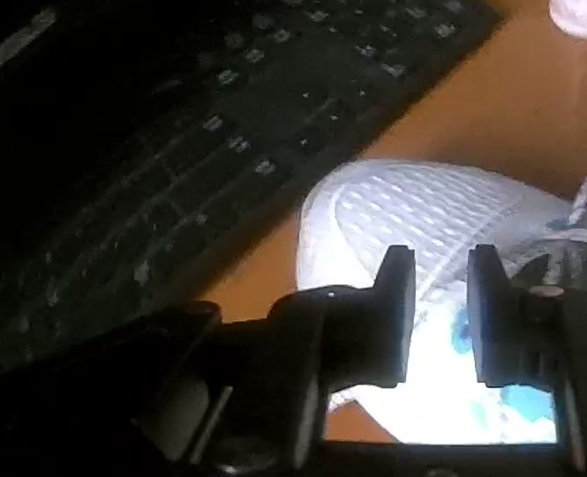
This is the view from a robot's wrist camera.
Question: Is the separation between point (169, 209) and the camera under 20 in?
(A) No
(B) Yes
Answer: B

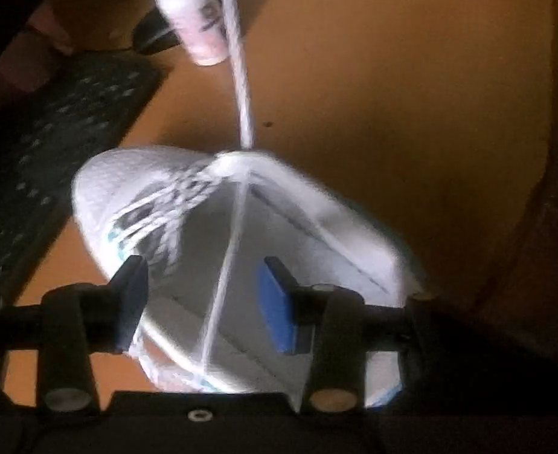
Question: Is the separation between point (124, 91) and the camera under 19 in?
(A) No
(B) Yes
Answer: B

